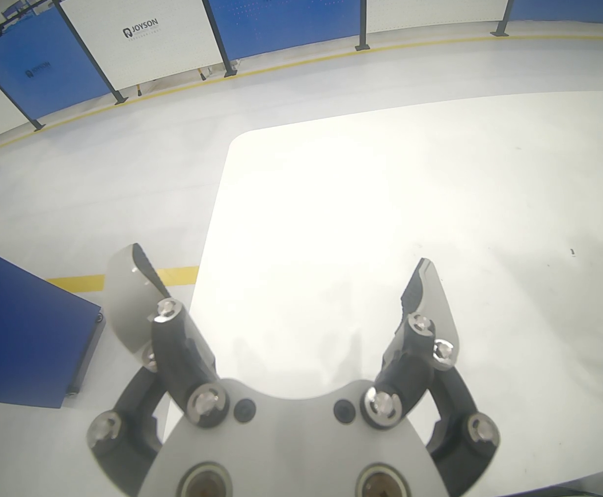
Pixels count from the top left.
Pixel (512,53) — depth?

2.004 metres.

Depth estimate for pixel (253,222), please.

0.373 metres.

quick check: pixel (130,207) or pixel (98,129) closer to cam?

Pixel (130,207).

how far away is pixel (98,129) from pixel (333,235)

3.473 metres.

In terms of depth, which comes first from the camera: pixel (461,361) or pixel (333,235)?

Pixel (461,361).

